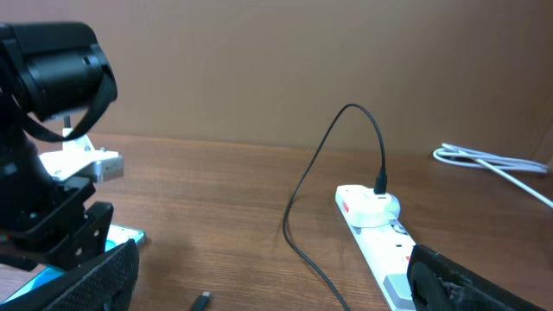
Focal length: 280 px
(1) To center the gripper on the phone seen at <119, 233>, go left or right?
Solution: Left
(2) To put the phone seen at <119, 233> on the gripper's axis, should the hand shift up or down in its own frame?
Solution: Down
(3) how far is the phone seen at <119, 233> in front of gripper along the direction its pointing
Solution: 206mm
